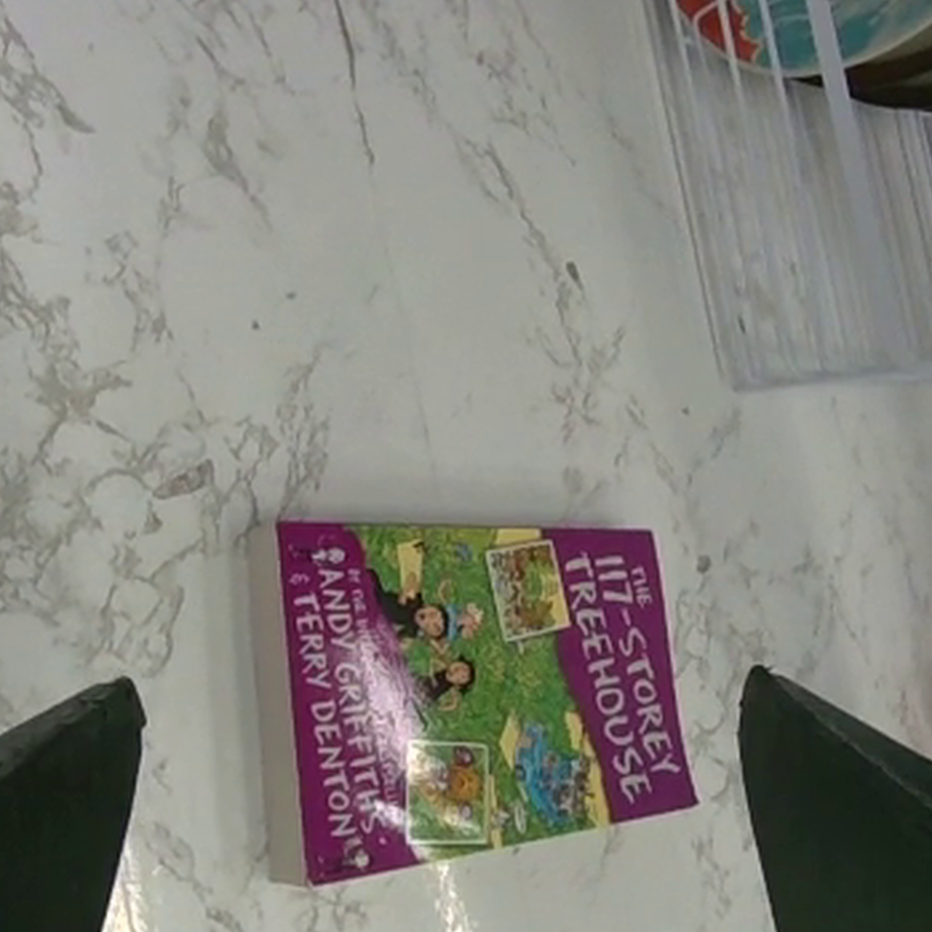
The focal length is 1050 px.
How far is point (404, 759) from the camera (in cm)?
39.1
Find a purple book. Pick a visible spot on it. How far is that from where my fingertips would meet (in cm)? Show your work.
Where the fingertips would meet: at (433, 696), depth: about 14.9 cm
Purple book: at (468, 679), depth: about 41.5 cm
Ahead = object depth - fingertip depth = 41.5 - 14.9 = 26.6 cm
Right of the fingertips: about 1.1 cm
Down from the fingertips: about 2.7 cm
Straight-line distance = sqrt(ahead^2 + right^2 + down^2) = sqrt(26.6^2 + 1.1^2 + 2.7^2) = 26.8 cm
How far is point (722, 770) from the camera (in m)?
0.532
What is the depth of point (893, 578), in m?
0.652
